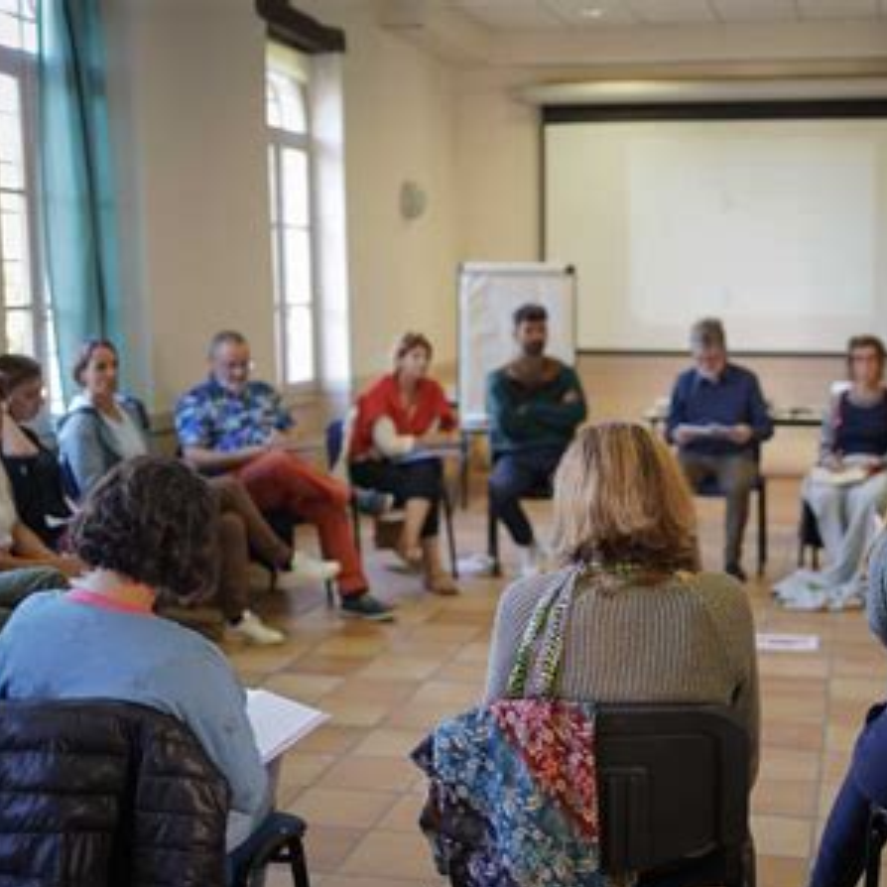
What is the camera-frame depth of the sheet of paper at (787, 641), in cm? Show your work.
Edges: (756, 642), (820, 642)
Physical span across the view ≈ 23.7 cm
Span in pixels = 820 - 756 = 64 px
Focal length ≈ 1450 px
Depth = focal length × physical span / span in pixels = 1450 × 23.7 / 64 = 537.0 cm
